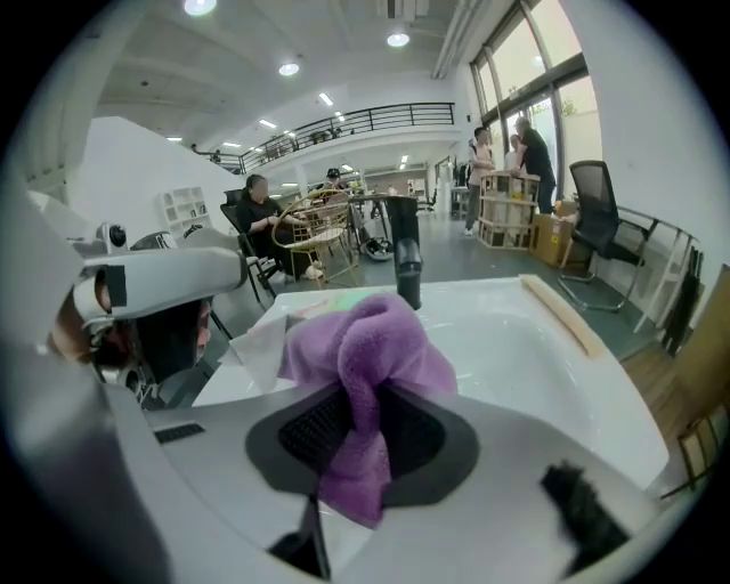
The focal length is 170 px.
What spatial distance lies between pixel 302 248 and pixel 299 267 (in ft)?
2.77

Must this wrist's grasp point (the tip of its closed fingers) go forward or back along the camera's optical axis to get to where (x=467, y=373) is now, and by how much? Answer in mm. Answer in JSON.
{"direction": "forward", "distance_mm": 72}

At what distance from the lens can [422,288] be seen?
12.94 inches

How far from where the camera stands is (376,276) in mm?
1545

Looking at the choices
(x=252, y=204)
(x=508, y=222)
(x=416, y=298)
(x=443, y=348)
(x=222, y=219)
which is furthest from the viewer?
(x=222, y=219)

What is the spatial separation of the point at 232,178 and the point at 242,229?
359.0 cm

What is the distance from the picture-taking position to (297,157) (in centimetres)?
433.9

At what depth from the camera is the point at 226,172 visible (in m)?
2.86

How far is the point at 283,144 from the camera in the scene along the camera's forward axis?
13.862 feet

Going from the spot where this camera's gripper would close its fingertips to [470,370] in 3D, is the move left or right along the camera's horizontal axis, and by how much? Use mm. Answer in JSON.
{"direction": "right", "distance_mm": 130}

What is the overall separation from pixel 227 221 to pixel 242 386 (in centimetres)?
457.1

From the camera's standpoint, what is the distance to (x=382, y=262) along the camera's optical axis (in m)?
1.80

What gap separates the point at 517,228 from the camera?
155.8cm

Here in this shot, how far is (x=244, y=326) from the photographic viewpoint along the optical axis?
1169 millimetres

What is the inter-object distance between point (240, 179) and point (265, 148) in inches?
84.77

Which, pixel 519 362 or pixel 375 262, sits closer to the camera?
pixel 519 362

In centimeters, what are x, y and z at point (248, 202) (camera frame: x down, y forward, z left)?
(-86.8, 131.8, 114.3)

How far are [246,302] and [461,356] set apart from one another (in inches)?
74.60

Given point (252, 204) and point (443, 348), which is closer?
point (443, 348)

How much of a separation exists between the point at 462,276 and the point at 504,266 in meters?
0.52

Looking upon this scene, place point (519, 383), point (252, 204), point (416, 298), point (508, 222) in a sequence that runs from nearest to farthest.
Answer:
point (519, 383) → point (416, 298) → point (252, 204) → point (508, 222)

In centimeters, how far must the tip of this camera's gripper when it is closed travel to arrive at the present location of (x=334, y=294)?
25.3

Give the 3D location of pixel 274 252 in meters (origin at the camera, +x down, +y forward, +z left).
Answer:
(-0.420, 1.593, 0.960)

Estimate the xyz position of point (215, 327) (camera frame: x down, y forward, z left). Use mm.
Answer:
(302, 1210, 1364)

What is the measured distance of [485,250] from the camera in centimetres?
177.6

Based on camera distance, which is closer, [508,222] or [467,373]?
[467,373]

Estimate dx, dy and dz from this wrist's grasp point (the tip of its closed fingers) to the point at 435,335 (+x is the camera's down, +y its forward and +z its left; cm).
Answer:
(0.9, 13.3, -10.4)
